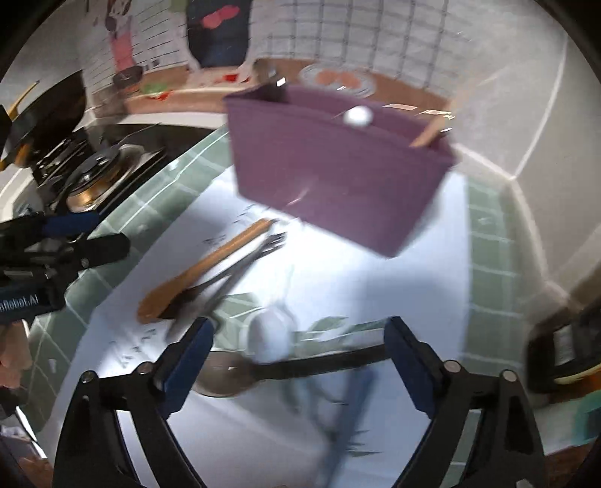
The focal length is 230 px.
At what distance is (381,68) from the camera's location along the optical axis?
0.228 metres

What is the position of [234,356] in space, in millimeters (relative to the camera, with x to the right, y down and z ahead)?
(-46, 71, 146)

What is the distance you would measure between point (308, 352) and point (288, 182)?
13.7cm

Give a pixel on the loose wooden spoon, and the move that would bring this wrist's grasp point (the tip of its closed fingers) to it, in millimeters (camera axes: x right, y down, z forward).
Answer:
(203, 268), offset (-83, -25, 55)

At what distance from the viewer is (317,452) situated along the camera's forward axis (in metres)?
0.111

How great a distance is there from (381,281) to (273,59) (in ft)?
1.206

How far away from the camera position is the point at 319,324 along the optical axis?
0.167 meters

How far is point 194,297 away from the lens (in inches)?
6.76

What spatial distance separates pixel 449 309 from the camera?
0.564 ft

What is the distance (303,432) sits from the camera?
0.120 m

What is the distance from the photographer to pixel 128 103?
0.441 metres

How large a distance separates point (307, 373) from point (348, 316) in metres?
0.054

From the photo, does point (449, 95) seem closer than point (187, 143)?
Yes

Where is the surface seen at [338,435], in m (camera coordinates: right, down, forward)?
(0.026, 0.121, 0.119)

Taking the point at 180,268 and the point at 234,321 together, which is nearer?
the point at 234,321

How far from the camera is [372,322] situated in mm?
169

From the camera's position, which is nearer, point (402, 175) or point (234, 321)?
point (402, 175)

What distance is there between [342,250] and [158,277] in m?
0.169
